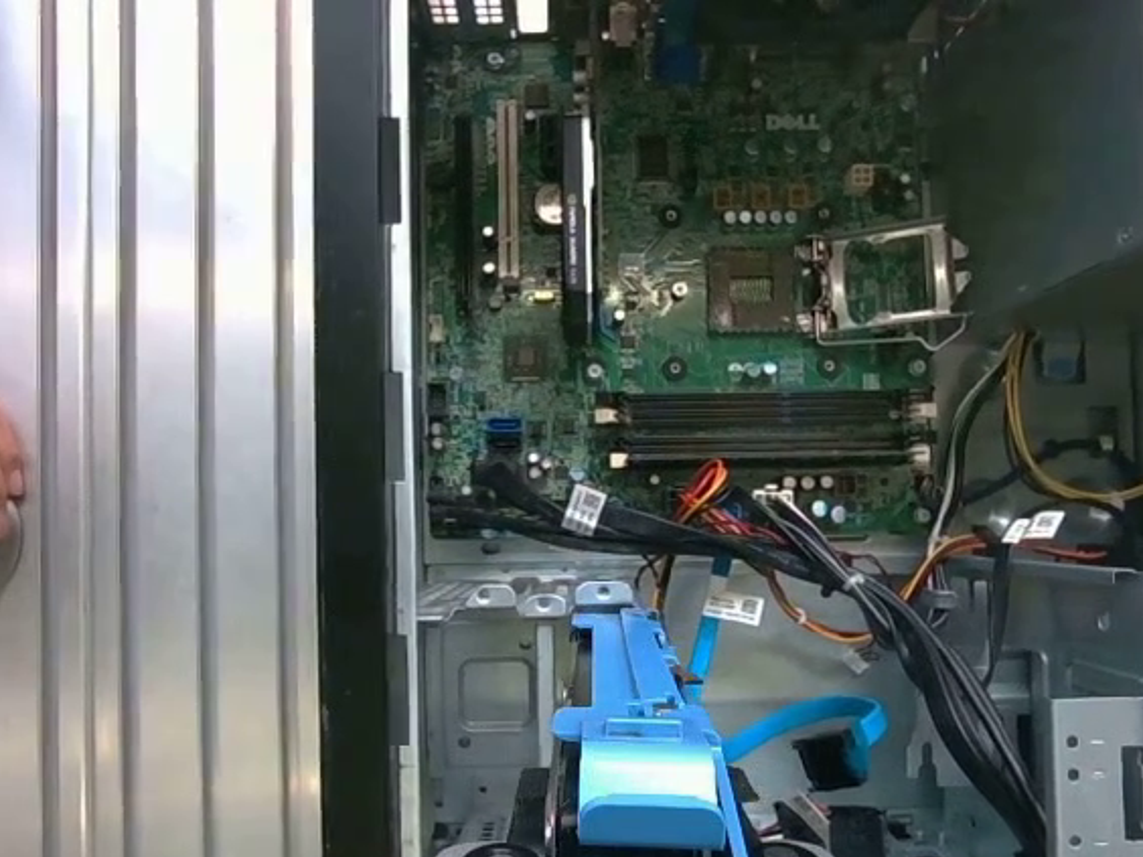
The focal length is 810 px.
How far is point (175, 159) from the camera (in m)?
0.41
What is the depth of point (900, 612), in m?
0.32
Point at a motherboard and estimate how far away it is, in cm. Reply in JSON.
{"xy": [631, 191], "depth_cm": 39.1}
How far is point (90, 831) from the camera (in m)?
0.40
